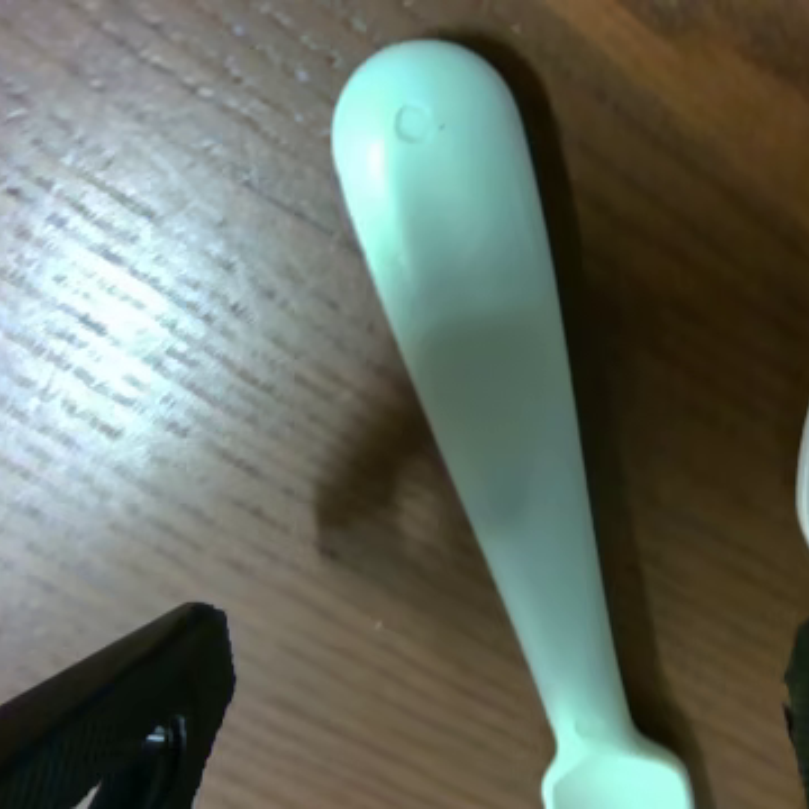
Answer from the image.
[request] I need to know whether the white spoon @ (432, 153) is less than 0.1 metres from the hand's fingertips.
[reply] Yes.
